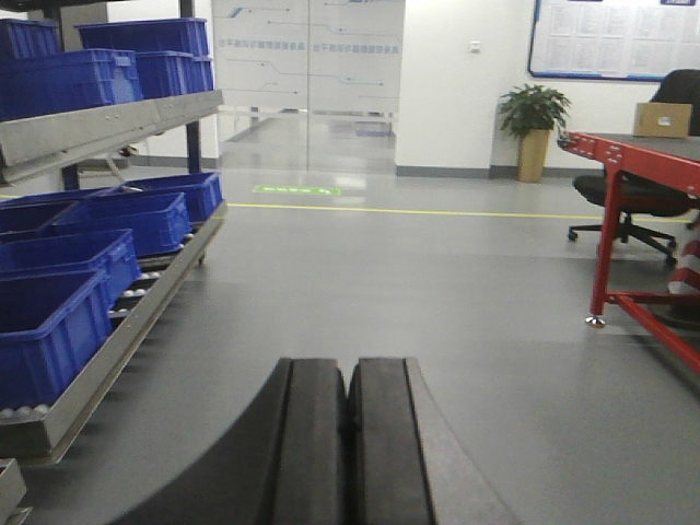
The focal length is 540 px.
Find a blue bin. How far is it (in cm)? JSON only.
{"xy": [156, 219], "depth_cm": 195.1}
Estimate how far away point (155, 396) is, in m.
1.703
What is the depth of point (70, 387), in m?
1.075
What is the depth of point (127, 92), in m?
1.601
